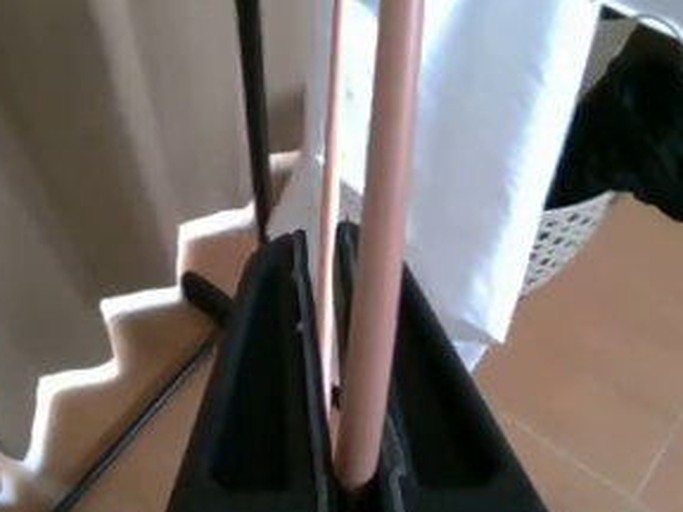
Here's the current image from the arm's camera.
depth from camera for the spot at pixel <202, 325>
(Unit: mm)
approx. 1272 millimeters
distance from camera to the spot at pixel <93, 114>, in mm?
approx. 870 millimeters
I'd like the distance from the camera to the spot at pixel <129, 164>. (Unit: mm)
approx. 984 millimeters
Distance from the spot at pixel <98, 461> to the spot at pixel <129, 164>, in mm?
approx. 467 millimeters
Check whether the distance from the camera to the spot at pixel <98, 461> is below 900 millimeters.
no
